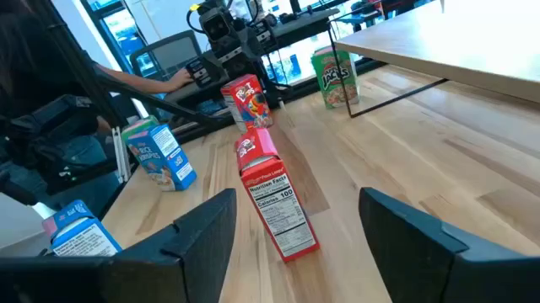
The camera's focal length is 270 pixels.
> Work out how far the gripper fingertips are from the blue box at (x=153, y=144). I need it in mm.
Around 422 mm, I'd say.
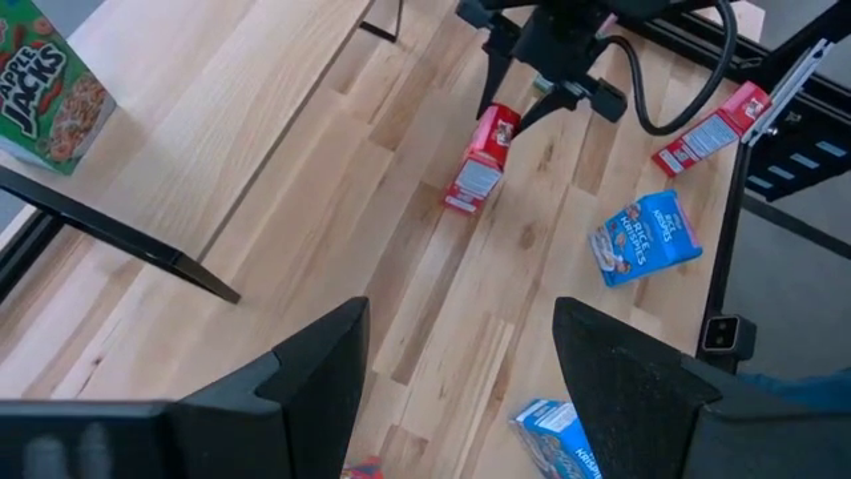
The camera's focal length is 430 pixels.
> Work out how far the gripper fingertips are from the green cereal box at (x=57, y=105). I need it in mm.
Around 347 mm, I'd say.
